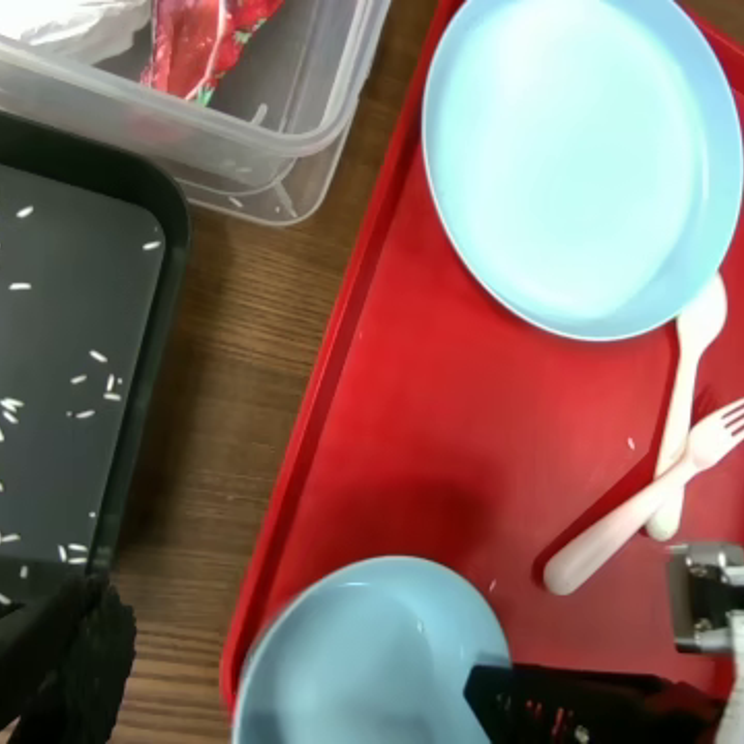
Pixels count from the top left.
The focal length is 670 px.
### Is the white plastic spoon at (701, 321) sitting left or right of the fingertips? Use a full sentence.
The white plastic spoon at (701, 321) lies to the gripper's right.

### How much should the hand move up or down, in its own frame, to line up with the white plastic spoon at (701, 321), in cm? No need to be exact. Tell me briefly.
Move the gripper 6 cm down.

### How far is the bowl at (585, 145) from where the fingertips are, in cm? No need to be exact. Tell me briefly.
The bowl at (585, 145) sits 30 cm from the gripper's fingertips.

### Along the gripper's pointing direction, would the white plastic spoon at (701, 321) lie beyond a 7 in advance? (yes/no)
yes

